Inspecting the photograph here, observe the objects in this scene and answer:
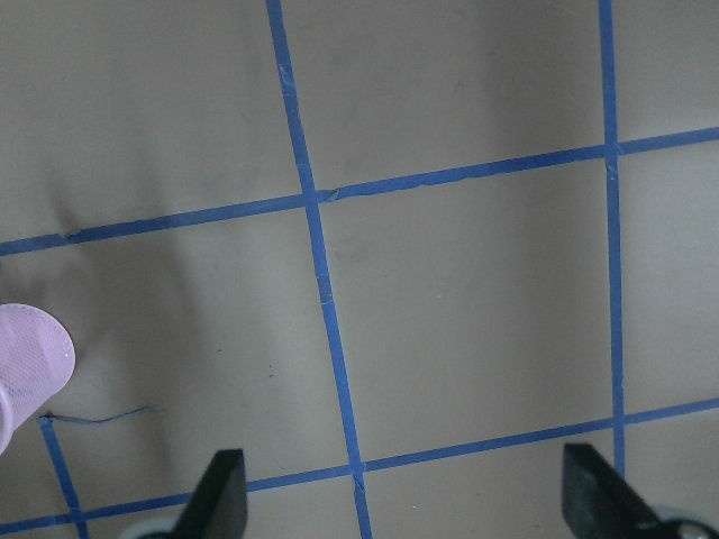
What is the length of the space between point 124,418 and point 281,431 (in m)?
0.130

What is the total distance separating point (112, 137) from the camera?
0.380 meters

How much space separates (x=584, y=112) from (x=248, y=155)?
0.846 ft

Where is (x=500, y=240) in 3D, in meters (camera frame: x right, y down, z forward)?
(0.111, -0.023, 0.420)

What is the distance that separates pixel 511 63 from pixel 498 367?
0.803 ft

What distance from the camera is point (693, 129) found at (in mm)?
409

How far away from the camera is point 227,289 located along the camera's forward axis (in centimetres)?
41.4

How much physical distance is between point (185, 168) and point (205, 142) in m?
0.025

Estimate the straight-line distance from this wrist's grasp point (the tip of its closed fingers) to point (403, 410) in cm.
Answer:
29.9

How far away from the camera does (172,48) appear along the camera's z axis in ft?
1.210

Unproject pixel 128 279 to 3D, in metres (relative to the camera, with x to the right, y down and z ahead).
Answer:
(-0.181, 0.007, 0.406)

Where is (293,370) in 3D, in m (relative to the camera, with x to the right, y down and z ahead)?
(-0.057, 0.084, 0.435)

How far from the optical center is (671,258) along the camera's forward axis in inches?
17.09

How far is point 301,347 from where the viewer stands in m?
0.430

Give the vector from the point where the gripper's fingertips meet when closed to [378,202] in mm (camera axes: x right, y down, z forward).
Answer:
(1, -110, 246)

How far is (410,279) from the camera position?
0.423 metres

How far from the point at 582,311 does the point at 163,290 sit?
13.52 inches

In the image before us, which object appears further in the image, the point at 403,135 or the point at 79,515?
the point at 79,515

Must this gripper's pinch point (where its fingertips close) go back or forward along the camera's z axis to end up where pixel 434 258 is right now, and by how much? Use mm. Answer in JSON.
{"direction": "forward", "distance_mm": 260}

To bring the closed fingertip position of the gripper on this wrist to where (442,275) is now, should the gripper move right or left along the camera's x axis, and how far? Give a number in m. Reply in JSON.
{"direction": "right", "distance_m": 0.053}

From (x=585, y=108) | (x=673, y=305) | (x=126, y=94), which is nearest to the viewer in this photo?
(x=126, y=94)

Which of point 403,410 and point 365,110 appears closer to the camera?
point 365,110

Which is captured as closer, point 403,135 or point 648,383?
point 403,135

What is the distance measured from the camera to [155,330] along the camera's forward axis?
0.418 m

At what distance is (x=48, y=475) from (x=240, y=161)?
315mm

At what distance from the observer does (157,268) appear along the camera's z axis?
0.406 meters

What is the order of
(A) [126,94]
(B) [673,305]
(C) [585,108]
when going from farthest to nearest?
1. (B) [673,305]
2. (C) [585,108]
3. (A) [126,94]
